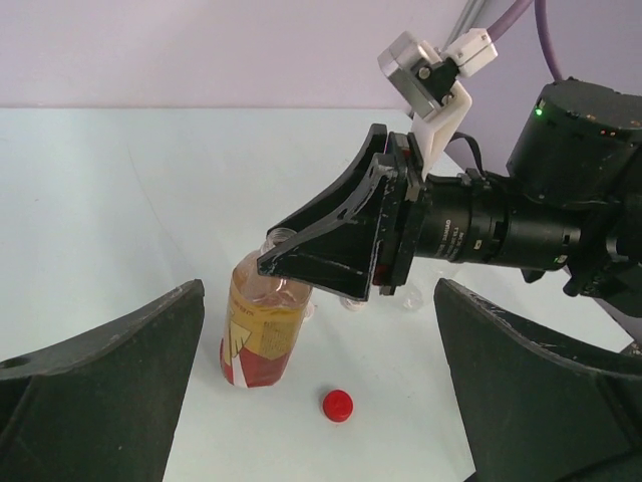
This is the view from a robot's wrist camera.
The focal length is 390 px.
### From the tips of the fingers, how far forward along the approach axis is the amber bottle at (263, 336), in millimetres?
64 mm

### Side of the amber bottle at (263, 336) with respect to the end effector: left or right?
left

